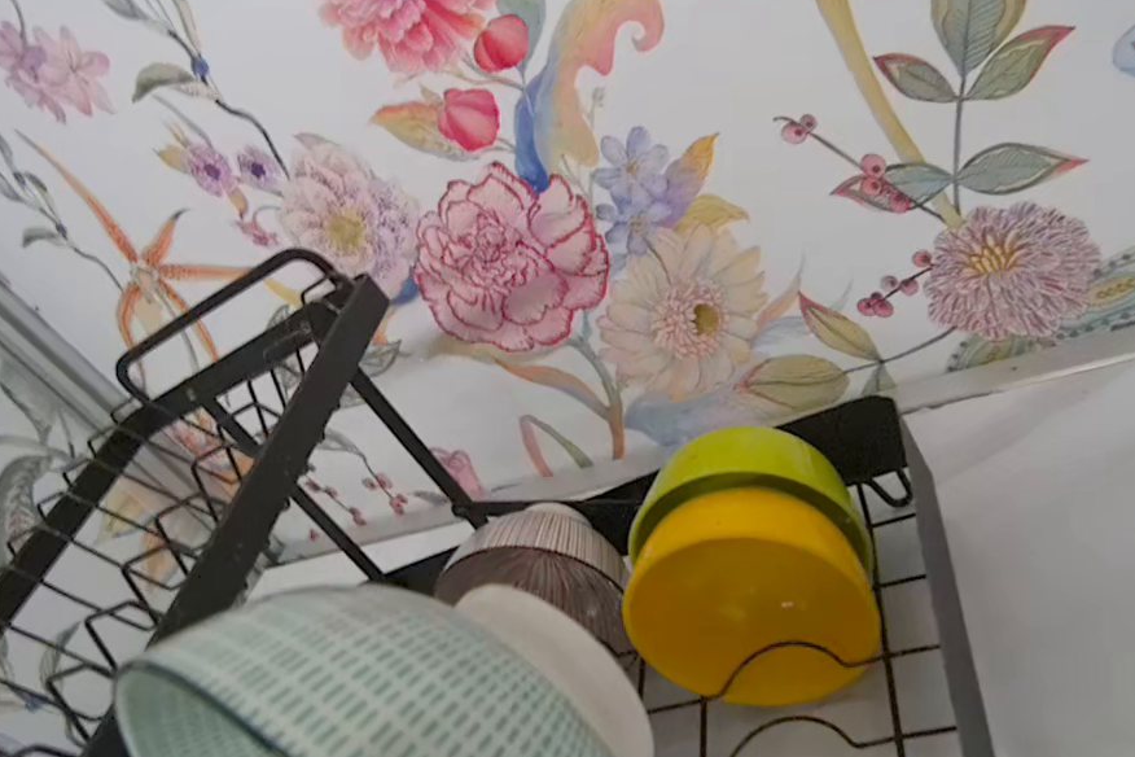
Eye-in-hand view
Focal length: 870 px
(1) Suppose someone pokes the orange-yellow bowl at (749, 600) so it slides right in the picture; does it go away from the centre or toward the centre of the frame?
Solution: away from the centre
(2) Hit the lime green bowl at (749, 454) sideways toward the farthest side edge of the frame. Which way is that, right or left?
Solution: left
